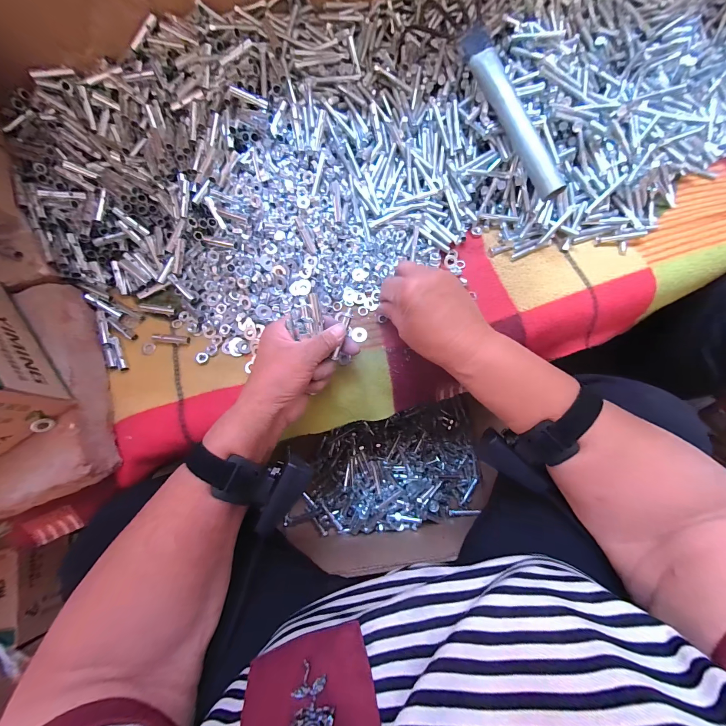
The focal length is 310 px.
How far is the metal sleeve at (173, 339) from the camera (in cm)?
37.9
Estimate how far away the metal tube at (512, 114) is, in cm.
34.7
